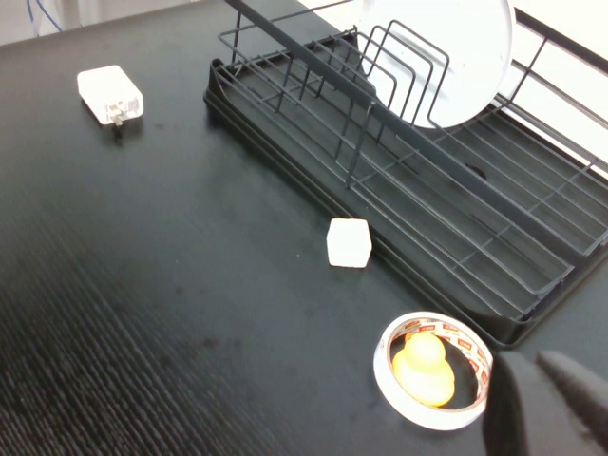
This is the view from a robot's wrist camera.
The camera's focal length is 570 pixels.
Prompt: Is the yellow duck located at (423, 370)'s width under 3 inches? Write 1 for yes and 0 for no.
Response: 1

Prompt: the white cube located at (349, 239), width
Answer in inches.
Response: roughly 1.6 inches

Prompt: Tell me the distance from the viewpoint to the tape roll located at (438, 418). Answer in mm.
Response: 439 millimeters or so.

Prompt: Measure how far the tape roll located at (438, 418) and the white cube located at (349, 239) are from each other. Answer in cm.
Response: It's about 16.9 centimeters.

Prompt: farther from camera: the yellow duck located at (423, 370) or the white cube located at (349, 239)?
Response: The white cube, it's more distant.

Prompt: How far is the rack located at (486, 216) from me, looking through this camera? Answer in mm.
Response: That's 606 millimeters.

